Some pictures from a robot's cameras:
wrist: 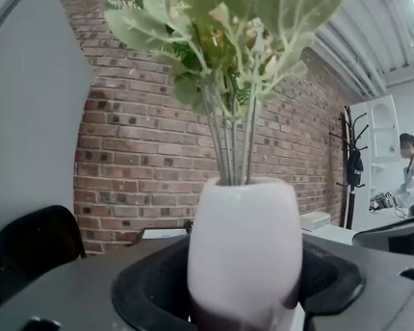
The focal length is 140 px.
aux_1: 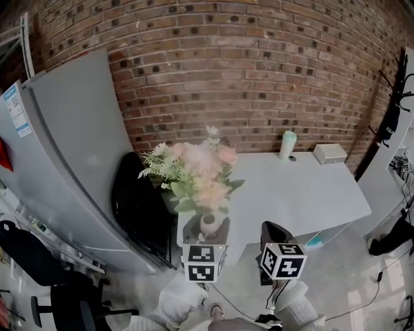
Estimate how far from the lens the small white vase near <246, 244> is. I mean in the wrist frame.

about 5.4 centimeters

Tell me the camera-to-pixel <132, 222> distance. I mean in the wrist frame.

about 63.4 centimeters

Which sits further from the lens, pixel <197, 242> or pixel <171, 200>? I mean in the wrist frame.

pixel <171, 200>

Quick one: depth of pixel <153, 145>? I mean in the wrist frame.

about 67.4 centimeters

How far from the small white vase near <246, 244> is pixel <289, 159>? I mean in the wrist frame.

about 102.3 centimeters

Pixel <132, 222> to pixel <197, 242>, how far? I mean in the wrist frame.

about 70.1 centimeters

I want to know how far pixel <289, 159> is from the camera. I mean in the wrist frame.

about 90.9 centimeters

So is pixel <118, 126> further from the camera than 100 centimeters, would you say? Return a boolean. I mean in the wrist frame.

false

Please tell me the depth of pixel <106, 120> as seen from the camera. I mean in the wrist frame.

about 61.5 centimeters

